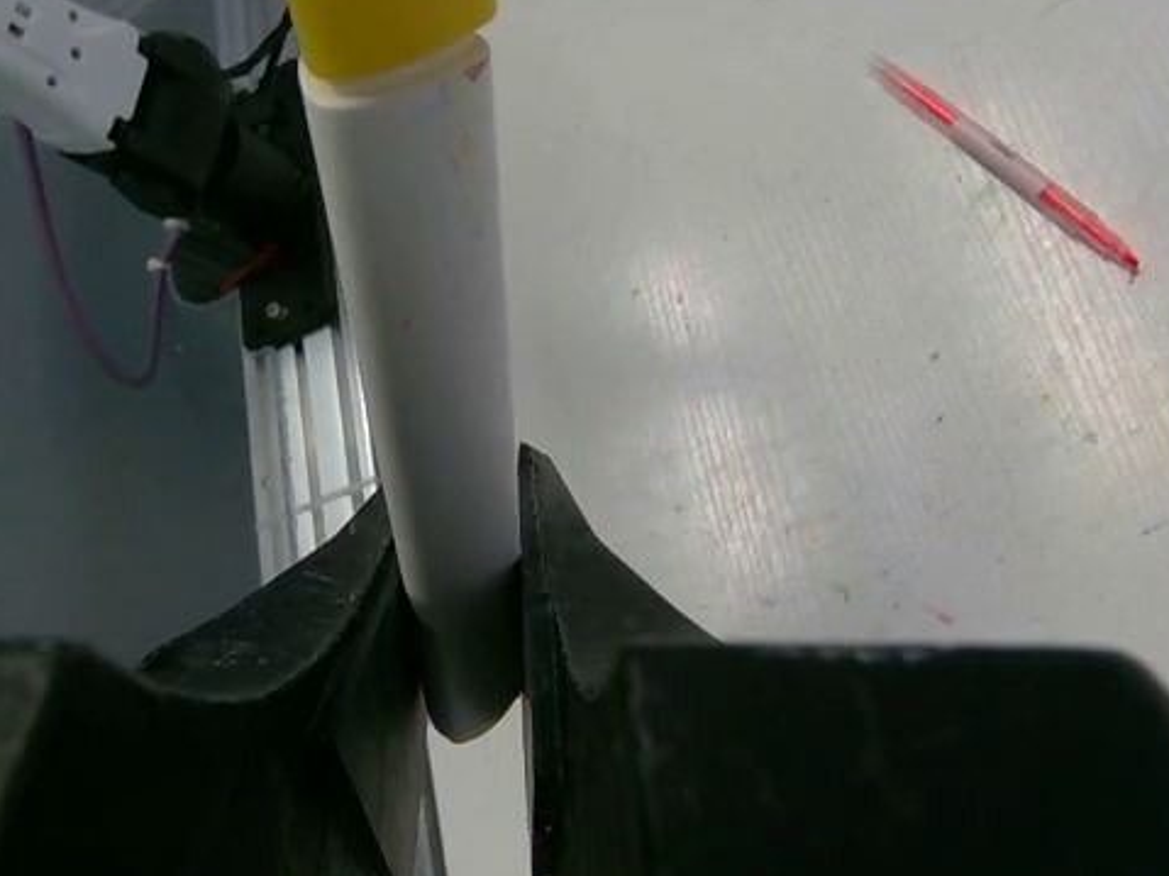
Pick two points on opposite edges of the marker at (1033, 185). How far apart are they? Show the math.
True span ≈ 14.6 cm
Edge pixels: (874, 60), (1138, 268)
Apparent span = √((1138 - 874)² + (268 - 60)²) = 336 px
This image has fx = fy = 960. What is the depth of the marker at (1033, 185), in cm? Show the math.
Distance from the camera = focal length × true span / apparent span = 960 × 14.6 / 336 = 41.7 cm
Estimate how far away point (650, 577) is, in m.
0.43
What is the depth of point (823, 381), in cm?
41.3
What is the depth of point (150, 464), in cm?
63.4
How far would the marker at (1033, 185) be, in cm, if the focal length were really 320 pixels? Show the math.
Distance from the camera = focal length × true span / apparent span = 320 × 14.6 / 336 = 13.9 cm
